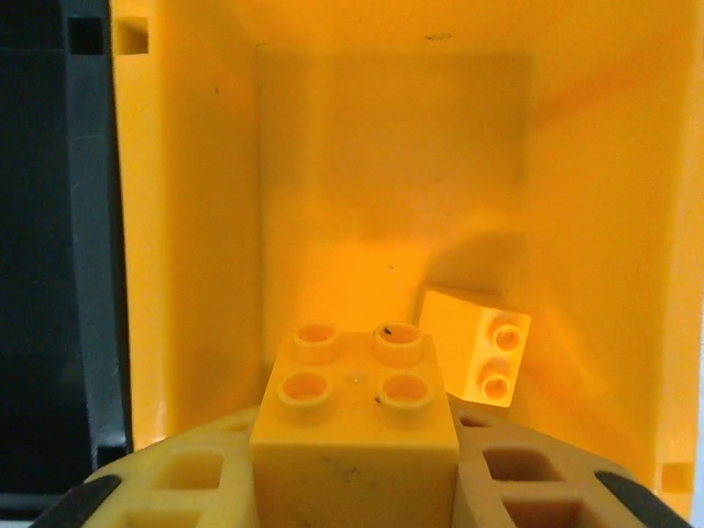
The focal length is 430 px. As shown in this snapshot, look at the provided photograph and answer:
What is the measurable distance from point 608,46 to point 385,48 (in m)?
0.070

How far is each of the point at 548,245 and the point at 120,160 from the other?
126mm

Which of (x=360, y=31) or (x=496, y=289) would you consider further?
(x=496, y=289)

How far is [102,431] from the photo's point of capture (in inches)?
3.72

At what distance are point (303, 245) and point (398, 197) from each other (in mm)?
40

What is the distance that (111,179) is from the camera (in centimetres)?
8.7

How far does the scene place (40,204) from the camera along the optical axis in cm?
16.6

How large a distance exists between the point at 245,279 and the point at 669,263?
114 millimetres

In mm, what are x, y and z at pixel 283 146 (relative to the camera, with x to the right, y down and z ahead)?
(-23, -43, 158)

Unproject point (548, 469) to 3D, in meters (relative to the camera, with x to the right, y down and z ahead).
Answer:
(0.030, 0.030, 0.064)

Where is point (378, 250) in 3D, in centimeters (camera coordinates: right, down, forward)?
(1.2, -0.6, 16.2)

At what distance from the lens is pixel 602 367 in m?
0.111

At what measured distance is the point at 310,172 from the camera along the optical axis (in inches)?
6.26

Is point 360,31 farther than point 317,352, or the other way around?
point 360,31

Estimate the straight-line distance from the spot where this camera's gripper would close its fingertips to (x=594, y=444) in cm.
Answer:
7.0

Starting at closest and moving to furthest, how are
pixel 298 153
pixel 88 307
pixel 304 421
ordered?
pixel 304 421, pixel 88 307, pixel 298 153

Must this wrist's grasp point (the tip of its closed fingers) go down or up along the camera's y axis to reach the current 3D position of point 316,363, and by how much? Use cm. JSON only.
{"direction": "up", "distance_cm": 1.7}

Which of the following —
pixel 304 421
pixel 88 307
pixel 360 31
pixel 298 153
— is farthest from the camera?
pixel 298 153

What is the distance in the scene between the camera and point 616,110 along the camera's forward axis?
0.106 meters

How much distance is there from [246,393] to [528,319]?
9.6 centimetres

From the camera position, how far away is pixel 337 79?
154mm

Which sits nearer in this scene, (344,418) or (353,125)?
(344,418)

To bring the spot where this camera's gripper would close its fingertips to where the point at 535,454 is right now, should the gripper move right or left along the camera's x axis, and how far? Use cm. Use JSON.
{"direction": "right", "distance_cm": 2.8}

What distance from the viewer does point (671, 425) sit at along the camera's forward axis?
9.1cm

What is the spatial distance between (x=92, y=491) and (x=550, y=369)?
0.129m

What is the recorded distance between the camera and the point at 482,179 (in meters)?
0.157

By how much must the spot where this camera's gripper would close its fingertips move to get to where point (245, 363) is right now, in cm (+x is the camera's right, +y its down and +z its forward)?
(-3.6, -0.2, 5.3)
